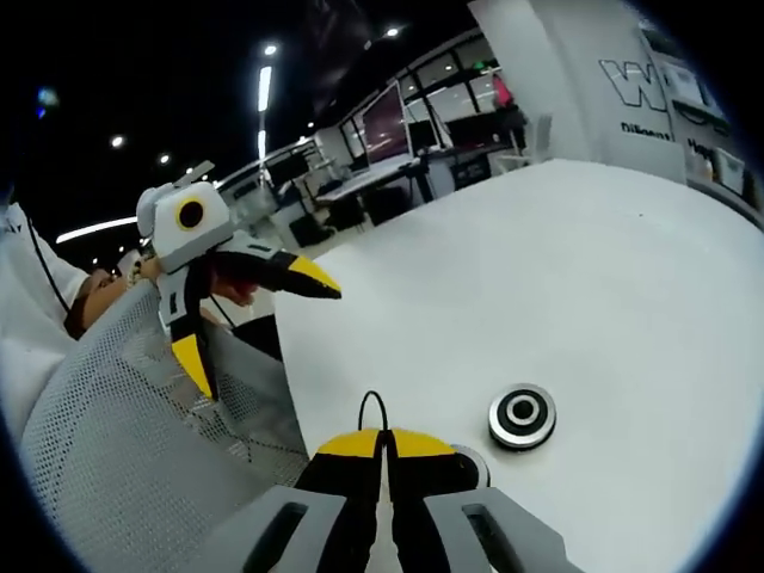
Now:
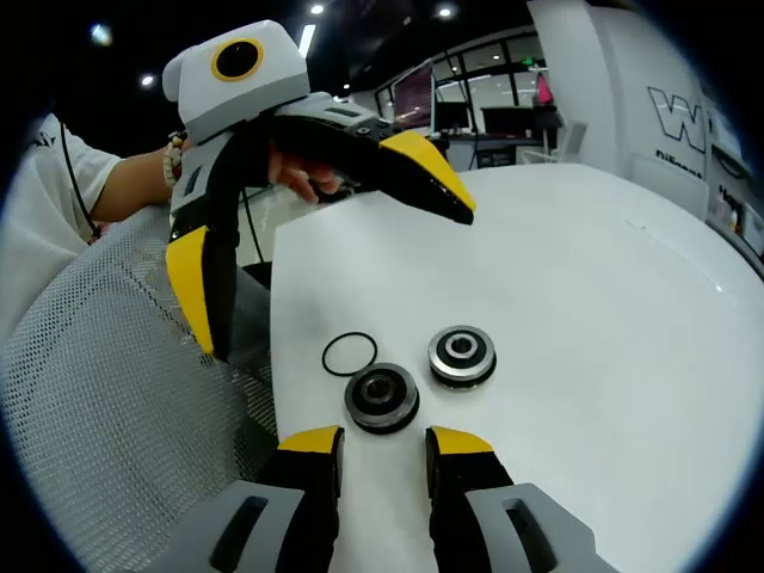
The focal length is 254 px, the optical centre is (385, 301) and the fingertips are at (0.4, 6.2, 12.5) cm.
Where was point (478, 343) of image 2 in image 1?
[539, 404]
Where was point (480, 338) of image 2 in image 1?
[540, 397]
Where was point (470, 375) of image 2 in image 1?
[534, 440]
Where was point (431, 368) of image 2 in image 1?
[492, 435]
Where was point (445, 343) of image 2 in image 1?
[506, 409]
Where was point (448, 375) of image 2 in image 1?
[511, 443]
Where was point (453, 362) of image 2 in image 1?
[516, 429]
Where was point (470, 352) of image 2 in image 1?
[533, 416]
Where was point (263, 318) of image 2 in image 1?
[267, 387]
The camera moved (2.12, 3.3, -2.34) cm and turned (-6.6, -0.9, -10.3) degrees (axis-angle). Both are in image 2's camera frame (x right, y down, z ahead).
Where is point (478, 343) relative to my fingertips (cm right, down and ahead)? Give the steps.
Match in image 1: (539, 404)
Lens distortion: too large to triangulate
Estimated depth ~ 14.8 cm
Right of the camera ~ 5.7 cm
Down from the camera ~ 2.6 cm
Offset = (right, down, depth) - fingertips = (5.7, 2.6, 14.8) - (0.4, 6.2, 12.5) = (5.3, -3.6, 2.3) cm
Between the fingers? no
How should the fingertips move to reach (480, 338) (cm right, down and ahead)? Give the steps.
Match in image 1: (540, 397)
Lens distortion: too large to triangulate
Estimated depth ~ 15.1 cm
Right of the camera ~ 6.0 cm
Down from the camera ~ 2.3 cm
Offset = (right, down, depth) - fingertips = (6.0, 2.3, 15.1) - (0.4, 6.2, 12.5) = (5.6, -3.9, 2.6) cm
Between the fingers? no
